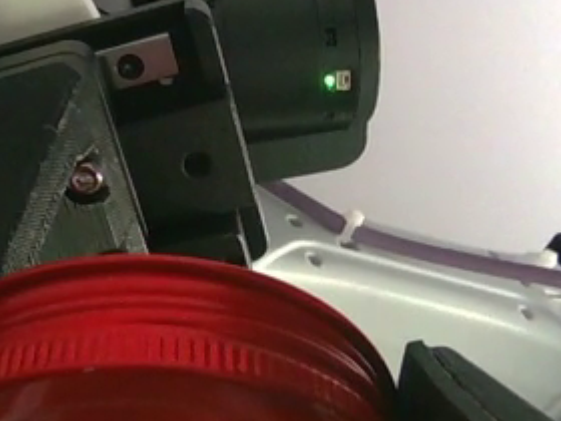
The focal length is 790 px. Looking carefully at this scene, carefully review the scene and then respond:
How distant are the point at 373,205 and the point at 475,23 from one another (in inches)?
7.32

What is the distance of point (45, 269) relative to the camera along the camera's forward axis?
8.3 centimetres

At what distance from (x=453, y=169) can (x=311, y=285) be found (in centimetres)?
47.2

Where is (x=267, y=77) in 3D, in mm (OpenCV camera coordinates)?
(-4, -41, 242)

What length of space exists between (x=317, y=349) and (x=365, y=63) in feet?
0.579

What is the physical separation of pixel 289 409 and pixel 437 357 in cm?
2.4

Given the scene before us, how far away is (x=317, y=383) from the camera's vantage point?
0.079 meters

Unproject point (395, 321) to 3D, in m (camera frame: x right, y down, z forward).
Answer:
(0.043, 0.042, 0.320)

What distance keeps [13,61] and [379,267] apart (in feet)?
0.641

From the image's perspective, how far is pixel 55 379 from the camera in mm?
74

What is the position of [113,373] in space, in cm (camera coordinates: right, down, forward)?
(-1.6, 1.5, 7.4)

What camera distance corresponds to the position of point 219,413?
0.077 m

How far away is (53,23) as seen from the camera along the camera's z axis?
0.555ft

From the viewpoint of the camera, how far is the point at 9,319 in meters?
0.080

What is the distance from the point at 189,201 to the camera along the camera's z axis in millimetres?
180

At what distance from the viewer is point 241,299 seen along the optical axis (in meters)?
0.082

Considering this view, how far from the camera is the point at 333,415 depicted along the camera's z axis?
0.080 m

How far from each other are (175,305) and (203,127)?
99 mm
